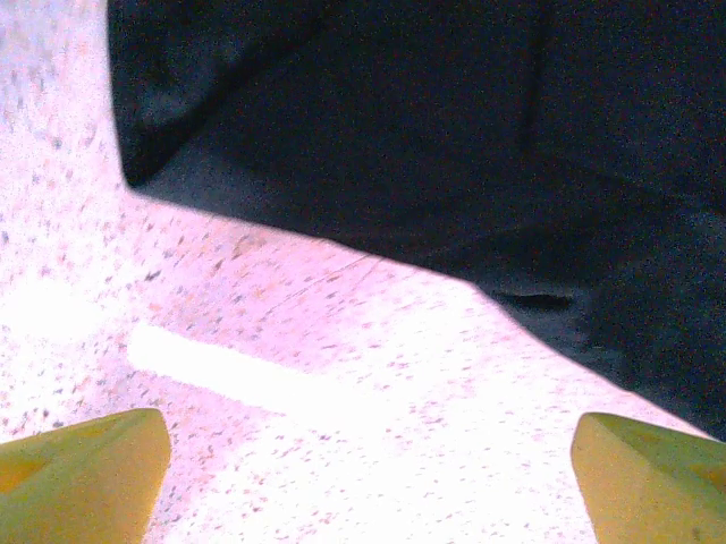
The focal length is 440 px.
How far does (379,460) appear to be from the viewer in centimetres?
25.0

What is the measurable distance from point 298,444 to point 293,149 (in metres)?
0.149

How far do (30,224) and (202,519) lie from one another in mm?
162

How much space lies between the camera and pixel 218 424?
211 mm

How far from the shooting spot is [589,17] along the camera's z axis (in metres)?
0.203

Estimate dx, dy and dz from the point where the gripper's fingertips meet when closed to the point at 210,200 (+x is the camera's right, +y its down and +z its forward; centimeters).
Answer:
(-6.2, -6.3, 8.3)

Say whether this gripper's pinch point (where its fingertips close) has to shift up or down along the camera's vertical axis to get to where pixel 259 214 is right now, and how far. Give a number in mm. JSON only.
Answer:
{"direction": "up", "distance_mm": 58}

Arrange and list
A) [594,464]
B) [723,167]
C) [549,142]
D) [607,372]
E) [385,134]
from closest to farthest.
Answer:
1. [594,464]
2. [385,134]
3. [549,142]
4. [723,167]
5. [607,372]

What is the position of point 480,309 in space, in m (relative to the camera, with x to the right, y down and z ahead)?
(0.064, 0.021, 0.242)

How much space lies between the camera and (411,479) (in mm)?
263

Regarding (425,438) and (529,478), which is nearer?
(425,438)

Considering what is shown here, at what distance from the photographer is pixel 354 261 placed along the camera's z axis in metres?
0.209

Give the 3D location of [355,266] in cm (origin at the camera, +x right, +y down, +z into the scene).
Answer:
(-0.3, -0.2, 21.0)

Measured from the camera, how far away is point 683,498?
62 mm

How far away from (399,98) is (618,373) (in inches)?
9.24

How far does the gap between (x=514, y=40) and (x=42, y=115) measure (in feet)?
0.625

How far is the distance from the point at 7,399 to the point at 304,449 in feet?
0.435

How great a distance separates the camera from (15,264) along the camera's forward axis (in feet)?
0.537

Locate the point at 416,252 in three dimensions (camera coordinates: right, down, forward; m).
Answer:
(0.026, -0.009, 0.213)

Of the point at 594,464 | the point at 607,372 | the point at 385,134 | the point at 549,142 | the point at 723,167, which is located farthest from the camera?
the point at 607,372

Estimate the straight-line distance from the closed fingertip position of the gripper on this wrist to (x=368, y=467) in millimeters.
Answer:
174

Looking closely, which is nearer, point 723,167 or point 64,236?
point 64,236

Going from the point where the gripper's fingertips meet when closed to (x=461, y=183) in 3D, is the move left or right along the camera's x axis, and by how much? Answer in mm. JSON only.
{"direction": "right", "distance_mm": 45}

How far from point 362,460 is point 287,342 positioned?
0.088m

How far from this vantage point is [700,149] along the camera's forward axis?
0.798ft

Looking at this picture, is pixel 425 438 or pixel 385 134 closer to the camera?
pixel 385 134

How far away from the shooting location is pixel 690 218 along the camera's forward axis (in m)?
0.260
